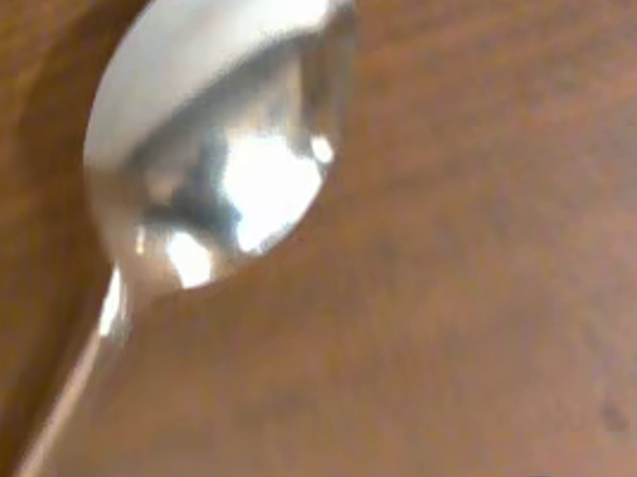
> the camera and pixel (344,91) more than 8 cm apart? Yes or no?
Yes.
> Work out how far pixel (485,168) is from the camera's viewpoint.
14.9 cm.
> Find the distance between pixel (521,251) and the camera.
15.2 cm.
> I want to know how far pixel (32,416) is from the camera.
15.3 cm.
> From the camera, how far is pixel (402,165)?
14.8 cm.
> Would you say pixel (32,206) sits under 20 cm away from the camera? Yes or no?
Yes.
